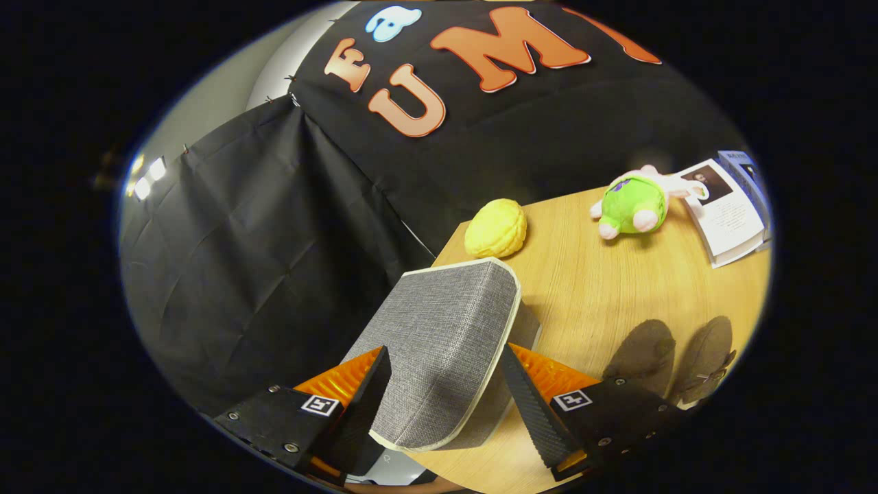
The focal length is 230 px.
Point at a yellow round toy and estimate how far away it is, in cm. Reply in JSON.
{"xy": [495, 228], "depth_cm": 48.8}
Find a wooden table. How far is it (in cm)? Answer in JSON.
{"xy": [590, 288], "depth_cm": 31.7}
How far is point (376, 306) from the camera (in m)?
0.91
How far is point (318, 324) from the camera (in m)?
0.76
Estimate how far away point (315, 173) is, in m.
0.82
